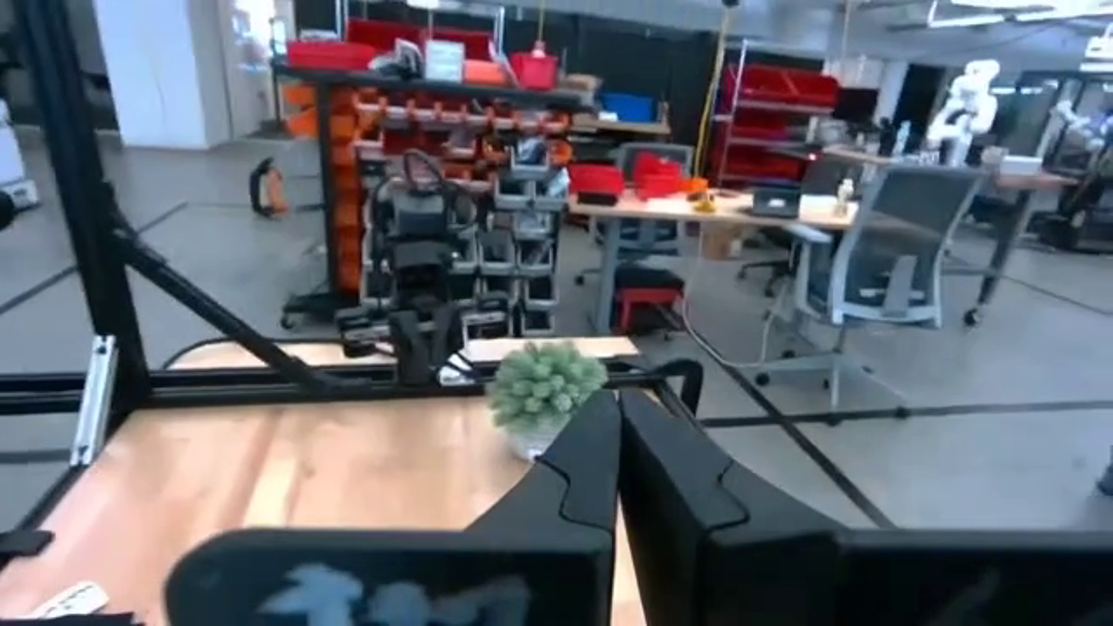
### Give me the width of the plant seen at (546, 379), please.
13 cm.

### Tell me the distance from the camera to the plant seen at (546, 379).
64 cm.

